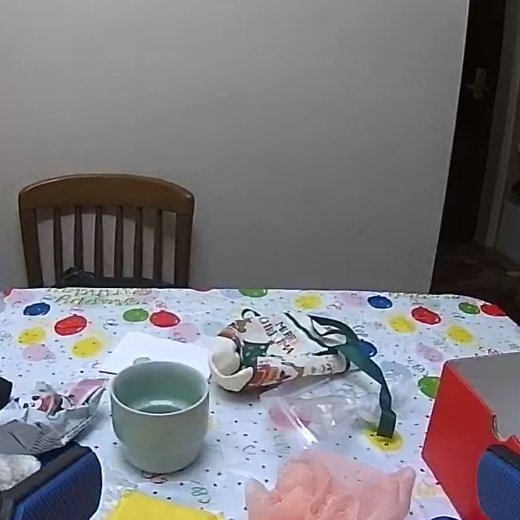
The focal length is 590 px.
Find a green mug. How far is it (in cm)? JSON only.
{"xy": [176, 427], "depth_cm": 48.2}
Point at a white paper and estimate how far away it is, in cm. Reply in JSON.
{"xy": [137, 343], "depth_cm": 71.8}
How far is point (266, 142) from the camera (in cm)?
146.5
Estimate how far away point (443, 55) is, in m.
1.457
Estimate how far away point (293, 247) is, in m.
1.607
